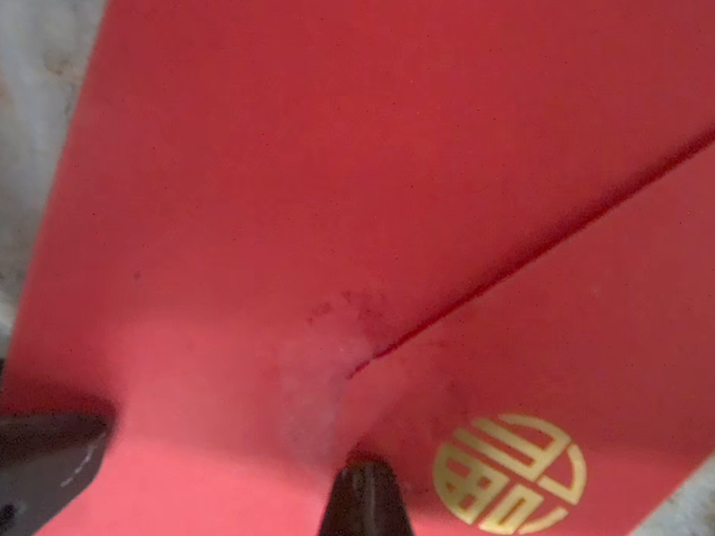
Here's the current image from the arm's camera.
the gold emblem - width ... 1.0 inches
the gold emblem z-depth ... 3.5 inches
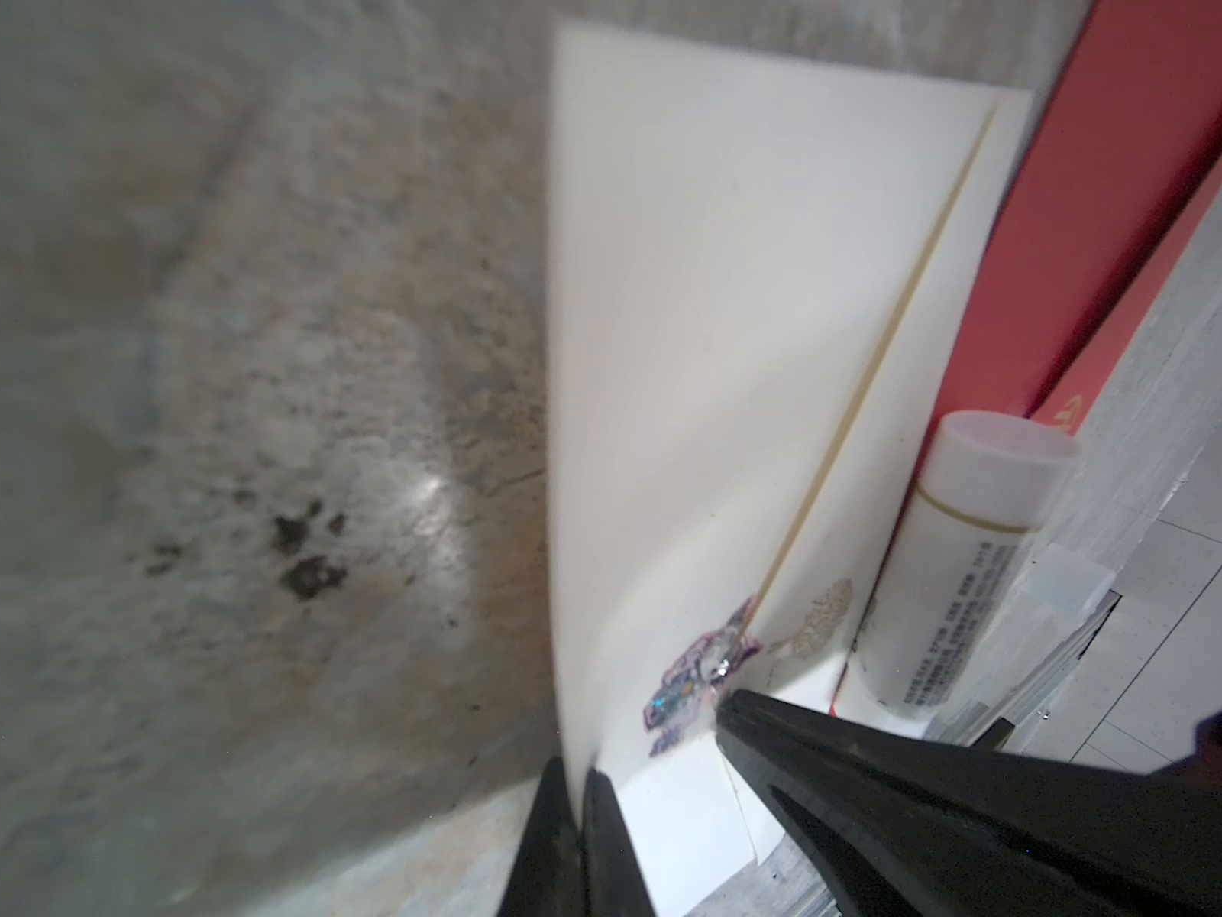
the white tube z-depth ... 4.7 inches
